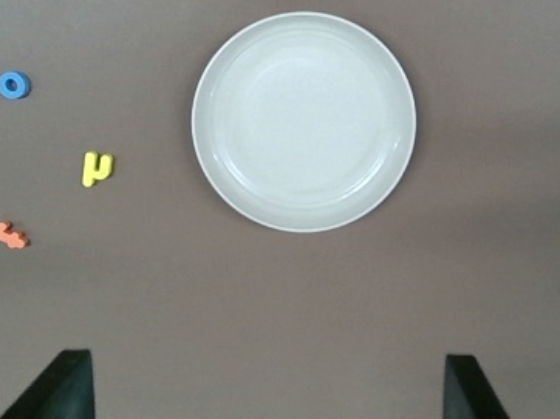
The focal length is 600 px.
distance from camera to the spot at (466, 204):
0.564 meters
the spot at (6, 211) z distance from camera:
0.596 meters
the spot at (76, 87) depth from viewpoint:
0.554 meters
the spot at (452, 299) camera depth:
0.593 meters
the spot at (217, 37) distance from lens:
0.532 meters
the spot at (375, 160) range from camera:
0.547 meters
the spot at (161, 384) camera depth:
0.644 meters
